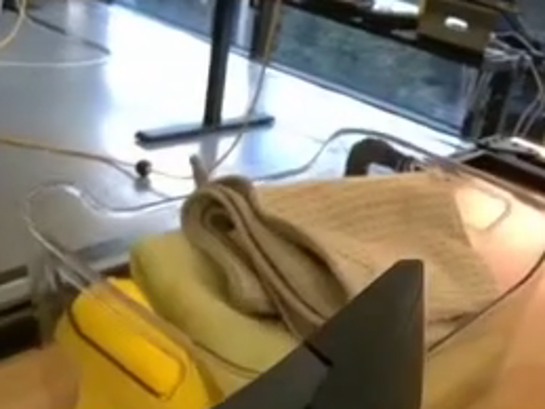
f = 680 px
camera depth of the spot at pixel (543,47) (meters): 2.3
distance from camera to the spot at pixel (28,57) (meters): 4.2
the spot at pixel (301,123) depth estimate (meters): 3.7
